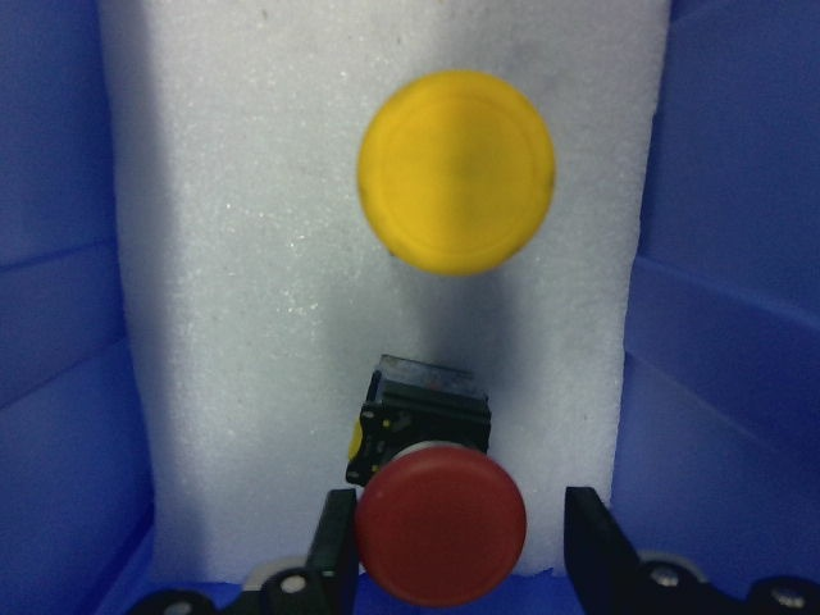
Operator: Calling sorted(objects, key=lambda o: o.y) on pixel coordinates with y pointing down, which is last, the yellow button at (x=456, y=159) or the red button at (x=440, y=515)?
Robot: The red button.
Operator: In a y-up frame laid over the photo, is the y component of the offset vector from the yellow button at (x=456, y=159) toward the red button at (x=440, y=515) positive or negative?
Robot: Negative.
